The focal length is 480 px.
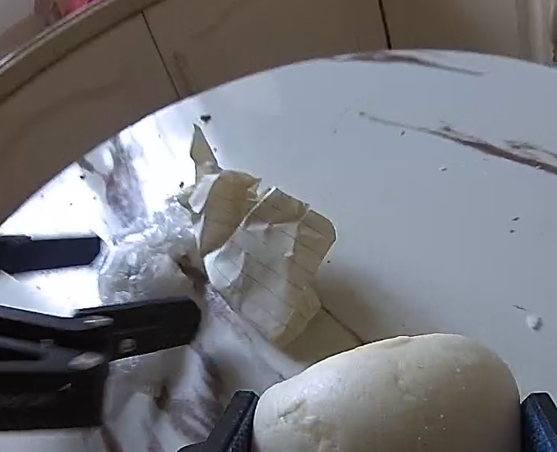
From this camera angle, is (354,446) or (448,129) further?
(448,129)

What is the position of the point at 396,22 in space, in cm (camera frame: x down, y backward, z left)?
(-39.4, -83.3, -20.4)

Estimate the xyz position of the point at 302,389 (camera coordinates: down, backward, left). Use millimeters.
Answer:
(35, -97, -4)

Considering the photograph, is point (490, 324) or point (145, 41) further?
point (145, 41)

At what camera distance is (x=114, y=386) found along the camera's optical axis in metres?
0.18

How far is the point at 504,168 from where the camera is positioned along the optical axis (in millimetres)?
194

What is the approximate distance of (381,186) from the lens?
213 mm

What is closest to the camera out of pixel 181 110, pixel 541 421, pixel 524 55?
pixel 541 421

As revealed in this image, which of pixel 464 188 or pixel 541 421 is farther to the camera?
pixel 464 188

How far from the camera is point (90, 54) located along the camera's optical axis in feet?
1.99

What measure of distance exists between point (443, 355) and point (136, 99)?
666 mm

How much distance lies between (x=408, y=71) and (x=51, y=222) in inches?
10.56

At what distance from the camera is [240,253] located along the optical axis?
16.2cm

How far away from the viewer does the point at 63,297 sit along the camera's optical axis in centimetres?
24.5

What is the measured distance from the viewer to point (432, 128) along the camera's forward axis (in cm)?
23.6

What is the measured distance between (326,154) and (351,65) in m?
0.12

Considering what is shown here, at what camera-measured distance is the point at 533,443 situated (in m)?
0.08

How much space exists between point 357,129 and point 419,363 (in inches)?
7.26

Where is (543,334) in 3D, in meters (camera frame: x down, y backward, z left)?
(0.033, -0.129, -0.082)

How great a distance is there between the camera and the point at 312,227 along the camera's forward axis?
15.4 cm

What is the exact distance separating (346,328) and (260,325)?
0.03 metres

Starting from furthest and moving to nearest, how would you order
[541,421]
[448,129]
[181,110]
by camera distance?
1. [181,110]
2. [448,129]
3. [541,421]

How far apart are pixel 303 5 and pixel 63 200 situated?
1.902ft
